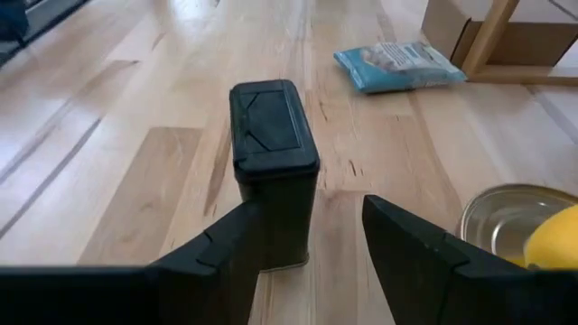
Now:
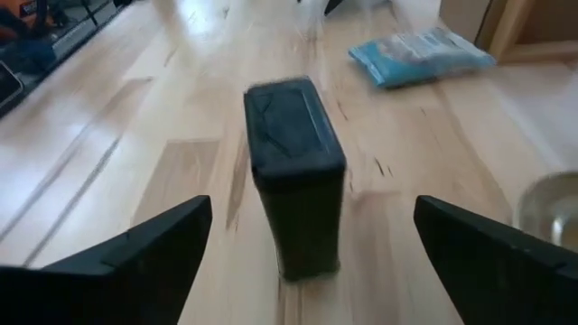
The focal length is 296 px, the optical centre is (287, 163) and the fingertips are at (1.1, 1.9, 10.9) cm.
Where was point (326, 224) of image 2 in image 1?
[298, 217]
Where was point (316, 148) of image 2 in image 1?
[294, 147]
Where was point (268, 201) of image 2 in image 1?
[247, 194]
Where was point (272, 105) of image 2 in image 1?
[255, 102]
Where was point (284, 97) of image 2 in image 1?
[267, 96]
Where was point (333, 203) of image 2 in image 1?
[306, 199]
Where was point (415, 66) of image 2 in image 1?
[394, 75]
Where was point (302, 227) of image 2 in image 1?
[277, 218]
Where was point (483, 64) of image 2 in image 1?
[455, 79]
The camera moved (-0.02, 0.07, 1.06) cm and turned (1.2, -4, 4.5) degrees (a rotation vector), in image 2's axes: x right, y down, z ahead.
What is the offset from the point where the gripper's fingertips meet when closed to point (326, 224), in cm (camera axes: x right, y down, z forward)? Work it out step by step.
In image 1: (298, 217)
Lens distortion: small
Without the rotation = (298, 217) rotated by (-1.2, 4, -4.5) degrees = (323, 222)
Shift in x = 323 - 326 = -3 px, too small to triangulate
Estimated depth ≈ 11.0 cm
Right of the camera = (x - centre x) × depth / focal length = (326 - 287) × 11.0 / 296 = 1.4 cm
Down from the camera = (y - centre y) × depth / focal length = (224 - 163) × 11.0 / 296 = 2.3 cm
From the fingertips = (right, down, depth) - fingertips = (1.4, 2.3, 11.0) - (1.1, 1.9, 10.9) = (0.3, 0.4, 0.1) cm
Between the fingers? yes
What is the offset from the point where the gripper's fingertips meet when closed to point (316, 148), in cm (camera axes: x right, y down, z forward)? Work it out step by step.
In image 1: (294, 147)
Lens distortion: small
Without the rotation = (294, 147) rotated by (-1.2, 4, -4.5) degrees = (314, 152)
Shift in y = 152 - 148 = 4 px, too small to triangulate
Estimated depth ≈ 9.7 cm
Right of the camera = (x - centre x) × depth / focal length = (316 - 287) × 9.7 / 296 = 1.0 cm
Down from the camera = (y - centre y) × depth / focal length = (148 - 163) × 9.7 / 296 = -0.5 cm
From the fingertips = (right, down, depth) - fingertips = (1.0, -0.5, 9.7) - (1.1, 1.9, 10.9) = (-0.1, -2.4, -1.2) cm
Between the fingers? no
